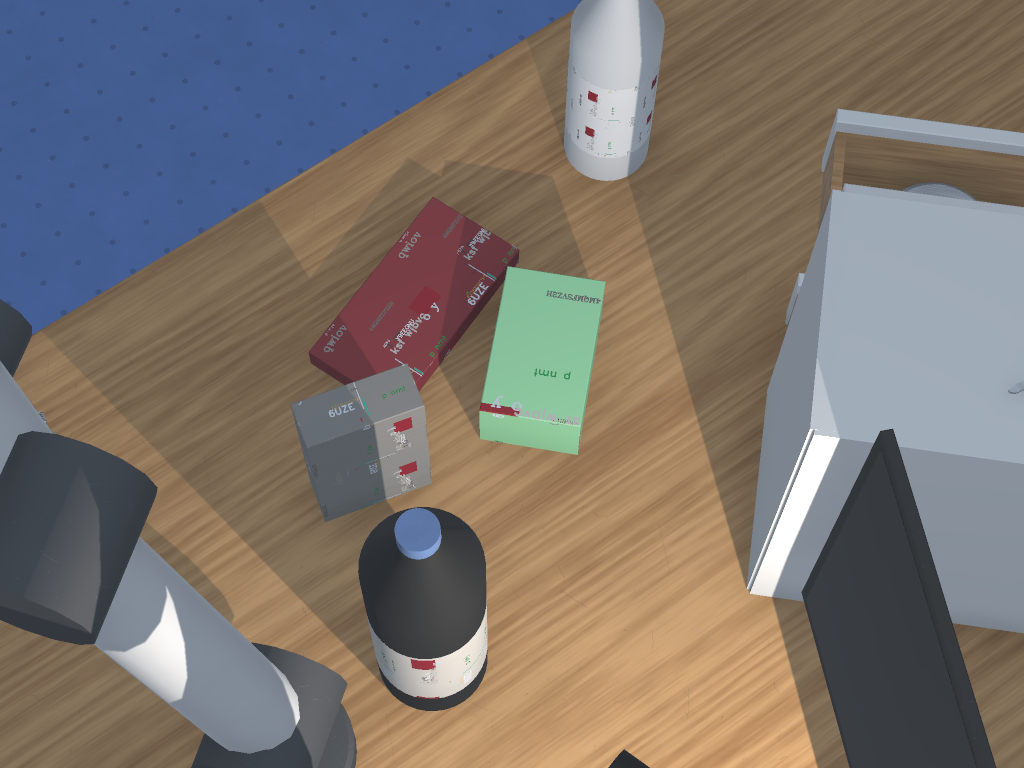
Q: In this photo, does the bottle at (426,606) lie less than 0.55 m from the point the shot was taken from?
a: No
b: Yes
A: a
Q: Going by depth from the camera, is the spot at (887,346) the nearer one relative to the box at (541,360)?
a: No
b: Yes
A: b
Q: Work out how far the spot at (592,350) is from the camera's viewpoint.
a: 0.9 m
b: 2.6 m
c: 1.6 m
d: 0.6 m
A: c
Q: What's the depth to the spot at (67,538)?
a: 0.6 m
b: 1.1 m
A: b
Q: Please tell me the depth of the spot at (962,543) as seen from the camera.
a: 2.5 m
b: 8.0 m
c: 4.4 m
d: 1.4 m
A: d
